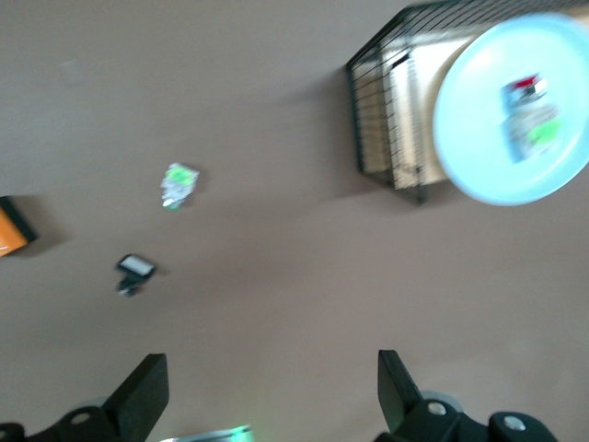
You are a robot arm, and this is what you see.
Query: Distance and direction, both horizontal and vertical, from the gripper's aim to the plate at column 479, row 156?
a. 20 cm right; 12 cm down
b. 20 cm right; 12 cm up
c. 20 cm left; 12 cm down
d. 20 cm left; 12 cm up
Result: b
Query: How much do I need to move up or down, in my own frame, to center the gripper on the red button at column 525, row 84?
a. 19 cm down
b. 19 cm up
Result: b
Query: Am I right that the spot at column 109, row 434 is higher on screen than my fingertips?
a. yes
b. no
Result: b
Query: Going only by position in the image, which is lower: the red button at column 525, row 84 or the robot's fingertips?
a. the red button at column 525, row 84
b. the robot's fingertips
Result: b
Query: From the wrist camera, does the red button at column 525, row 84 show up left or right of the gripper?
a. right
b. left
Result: a
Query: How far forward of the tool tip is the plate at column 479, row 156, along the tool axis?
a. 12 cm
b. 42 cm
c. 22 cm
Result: c
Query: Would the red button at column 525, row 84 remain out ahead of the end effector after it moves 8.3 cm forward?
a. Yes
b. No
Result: a
